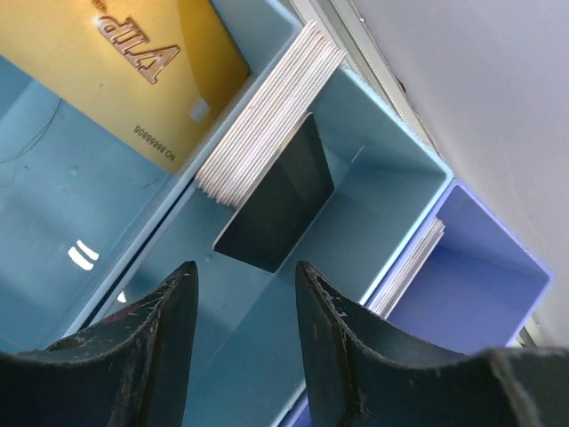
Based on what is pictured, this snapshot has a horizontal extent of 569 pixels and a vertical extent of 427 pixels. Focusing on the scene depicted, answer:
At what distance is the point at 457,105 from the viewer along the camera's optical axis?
24.4cm

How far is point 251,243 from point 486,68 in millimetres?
158

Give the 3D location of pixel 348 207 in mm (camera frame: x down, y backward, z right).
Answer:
(-3, -182, 29)

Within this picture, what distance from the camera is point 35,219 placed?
16.0cm

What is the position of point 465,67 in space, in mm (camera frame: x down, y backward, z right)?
(-80, -217, 99)

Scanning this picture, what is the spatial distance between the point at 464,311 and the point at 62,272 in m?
0.189

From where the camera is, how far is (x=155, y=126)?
14.0 centimetres

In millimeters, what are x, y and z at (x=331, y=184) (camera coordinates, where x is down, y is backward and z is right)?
(-14, -191, 22)

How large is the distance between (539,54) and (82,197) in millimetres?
215

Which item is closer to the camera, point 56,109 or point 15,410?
point 15,410

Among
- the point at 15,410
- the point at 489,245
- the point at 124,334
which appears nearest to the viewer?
the point at 15,410

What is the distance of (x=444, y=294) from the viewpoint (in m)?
0.202

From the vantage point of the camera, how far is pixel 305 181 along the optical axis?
0.517 ft

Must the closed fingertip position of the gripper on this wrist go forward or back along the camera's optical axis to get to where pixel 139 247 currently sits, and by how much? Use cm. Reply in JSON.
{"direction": "back", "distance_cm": 3.6}

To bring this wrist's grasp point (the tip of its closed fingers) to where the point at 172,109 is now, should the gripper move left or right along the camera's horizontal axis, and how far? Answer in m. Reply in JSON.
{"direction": "left", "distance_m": 0.027}

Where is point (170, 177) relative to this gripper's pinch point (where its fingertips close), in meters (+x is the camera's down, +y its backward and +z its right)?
(-0.037, -0.015, -0.035)

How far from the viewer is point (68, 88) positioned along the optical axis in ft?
0.359

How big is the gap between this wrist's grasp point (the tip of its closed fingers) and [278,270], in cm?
5.5

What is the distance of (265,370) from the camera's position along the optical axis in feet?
0.530

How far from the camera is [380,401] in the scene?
0.175 ft

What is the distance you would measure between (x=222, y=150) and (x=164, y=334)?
48mm

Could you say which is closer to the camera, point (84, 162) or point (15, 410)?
point (15, 410)

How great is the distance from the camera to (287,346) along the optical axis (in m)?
0.160

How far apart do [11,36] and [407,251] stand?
136 mm

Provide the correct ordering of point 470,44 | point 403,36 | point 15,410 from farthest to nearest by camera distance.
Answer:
point 403,36 > point 470,44 > point 15,410

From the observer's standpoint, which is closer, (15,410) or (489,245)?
(15,410)

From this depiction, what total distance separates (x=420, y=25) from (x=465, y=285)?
5.65 inches
